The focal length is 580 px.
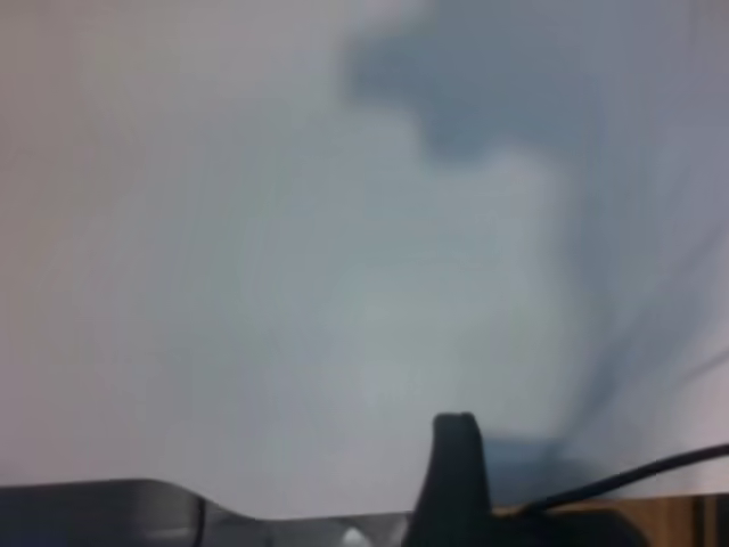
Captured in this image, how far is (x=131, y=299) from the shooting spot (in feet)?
1.098

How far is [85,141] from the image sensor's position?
12.48 inches

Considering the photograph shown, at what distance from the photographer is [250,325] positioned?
33.0cm

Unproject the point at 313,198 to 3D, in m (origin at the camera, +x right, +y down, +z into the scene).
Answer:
(-0.029, -0.033, 0.310)

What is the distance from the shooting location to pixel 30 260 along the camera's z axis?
336 millimetres

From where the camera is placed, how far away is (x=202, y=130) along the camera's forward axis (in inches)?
12.22

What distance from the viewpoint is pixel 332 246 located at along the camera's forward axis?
31.3cm

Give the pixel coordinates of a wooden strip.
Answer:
(684, 514)

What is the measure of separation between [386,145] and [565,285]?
0.119m

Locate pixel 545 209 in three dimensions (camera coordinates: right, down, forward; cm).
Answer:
(9.1, -2.7, 30.0)

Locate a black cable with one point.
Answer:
(638, 472)

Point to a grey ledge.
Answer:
[104,514]

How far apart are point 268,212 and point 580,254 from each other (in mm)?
165

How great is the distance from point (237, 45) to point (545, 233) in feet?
0.616

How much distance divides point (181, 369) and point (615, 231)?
24.9 cm

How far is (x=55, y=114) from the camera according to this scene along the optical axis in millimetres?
317

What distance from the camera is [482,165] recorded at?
0.300 m
